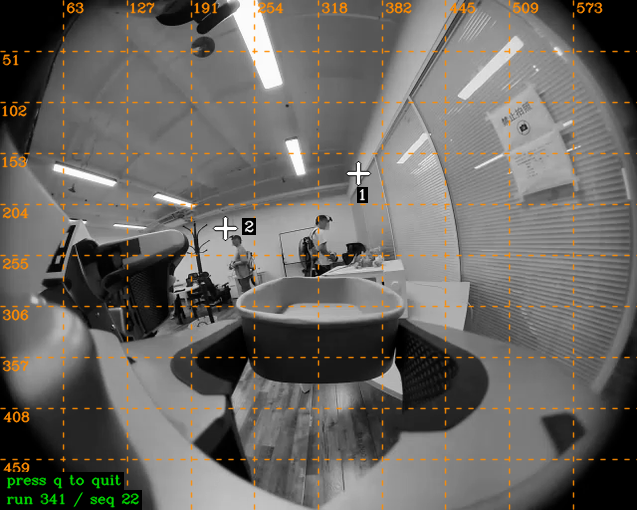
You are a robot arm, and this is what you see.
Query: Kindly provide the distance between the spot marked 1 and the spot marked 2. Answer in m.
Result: Approximately 4.87 m.
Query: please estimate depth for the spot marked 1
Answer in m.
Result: 3.11 m.
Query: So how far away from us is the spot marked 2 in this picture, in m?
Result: I'd estimate 5.04 m.
